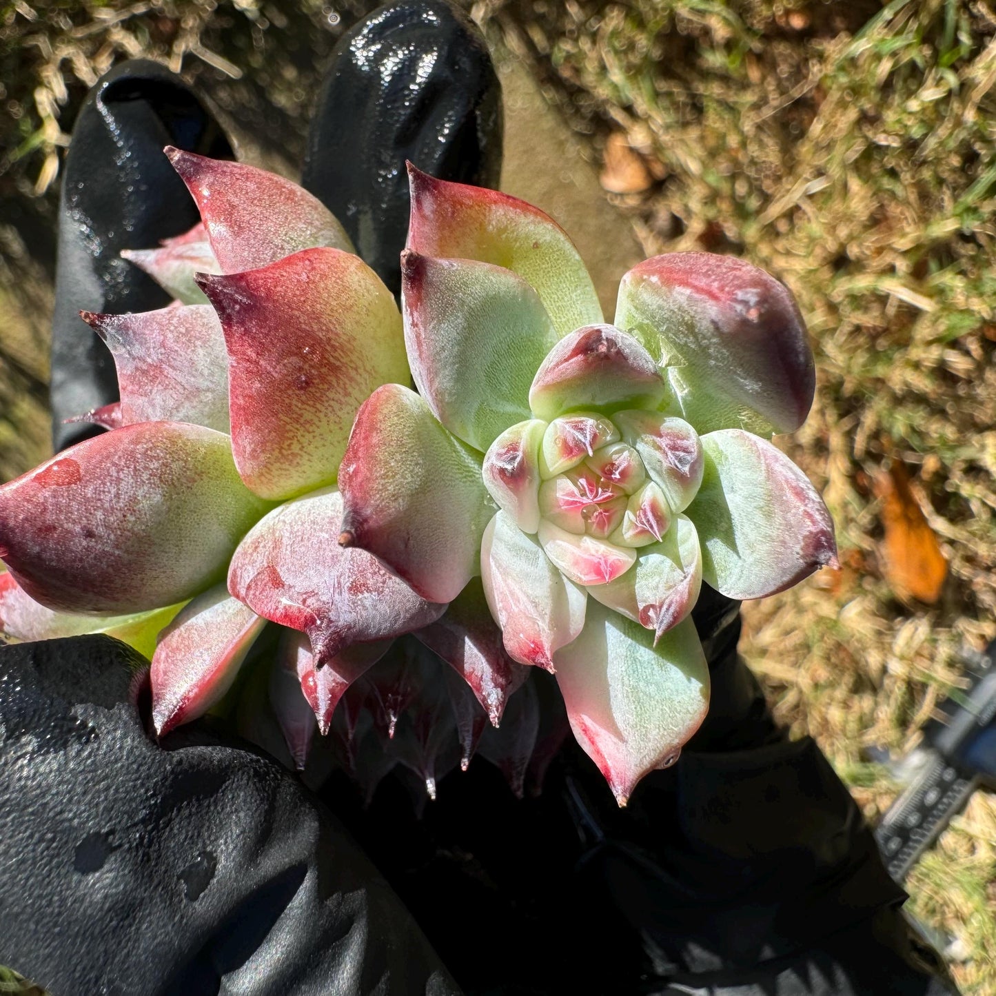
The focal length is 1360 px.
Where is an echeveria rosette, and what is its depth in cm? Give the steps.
Position in the image: (588, 458)
Opposite edges: (458, 185), (702, 717)
Span in the image = √((702 − 458)² + (717 − 185)²) = 585 px
Physical span ≈ 6.1 cm
Distance = focal length × physical span / span in the image = 1360 × 6.1 / 585 = 14.2 cm
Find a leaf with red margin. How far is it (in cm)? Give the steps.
Position in the image: (303, 362)
Opposite edges: (275, 498), (327, 249)
Span in the image = √((327 − 275)² + (498 − 249)²) = 254 px
Physical span ≈ 2.6 cm
Distance = focal length × physical span / span in the image = 1360 × 2.6 / 254 = 13.9 cm
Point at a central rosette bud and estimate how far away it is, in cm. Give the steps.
Position in the image: (597, 459)
Opposite edges: (591, 584), (602, 326)
Span in the image = √((602 − 591)² + (584 − 326)²) = 258 px
Physical span ≈ 2.7 cm
Distance = focal length × physical span / span in the image = 1360 × 2.7 / 258 = 14.2 cm
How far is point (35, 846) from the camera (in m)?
0.144
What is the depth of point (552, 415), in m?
0.144
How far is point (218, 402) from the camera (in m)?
0.151
